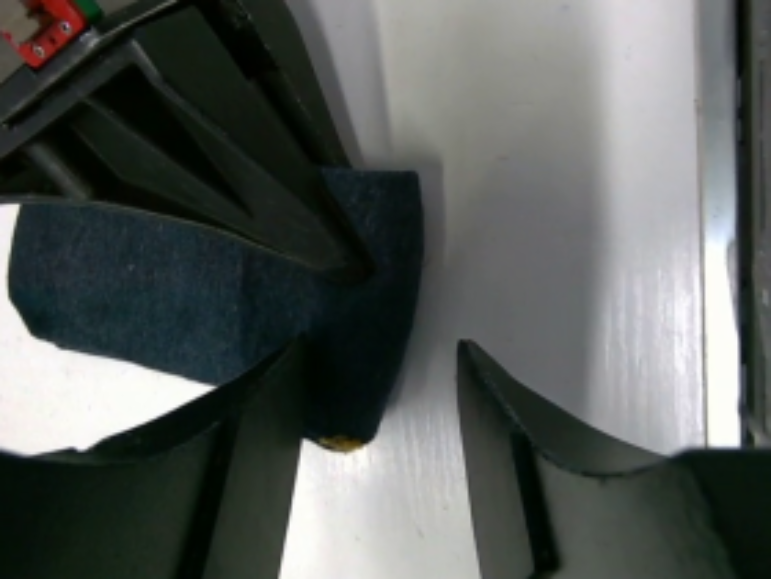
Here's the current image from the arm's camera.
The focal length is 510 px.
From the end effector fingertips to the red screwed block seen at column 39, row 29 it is 10.6 centimetres.
